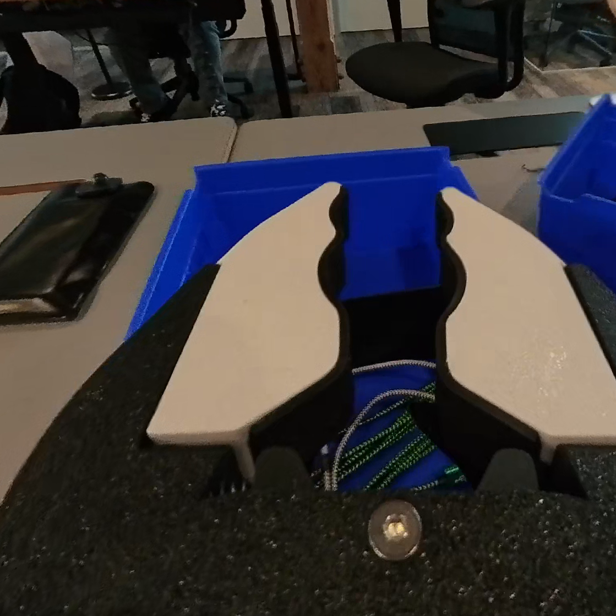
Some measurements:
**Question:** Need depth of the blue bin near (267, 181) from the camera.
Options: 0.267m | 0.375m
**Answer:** 0.375m

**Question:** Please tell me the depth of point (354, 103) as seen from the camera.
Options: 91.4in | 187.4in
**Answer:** 91.4in

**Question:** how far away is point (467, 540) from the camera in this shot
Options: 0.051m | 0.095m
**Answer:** 0.051m

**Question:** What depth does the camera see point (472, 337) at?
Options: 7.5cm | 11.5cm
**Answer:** 7.5cm

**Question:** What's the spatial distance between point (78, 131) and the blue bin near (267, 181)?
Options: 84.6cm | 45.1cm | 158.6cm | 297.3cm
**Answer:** 45.1cm

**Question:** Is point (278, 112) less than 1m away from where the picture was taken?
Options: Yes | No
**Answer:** No

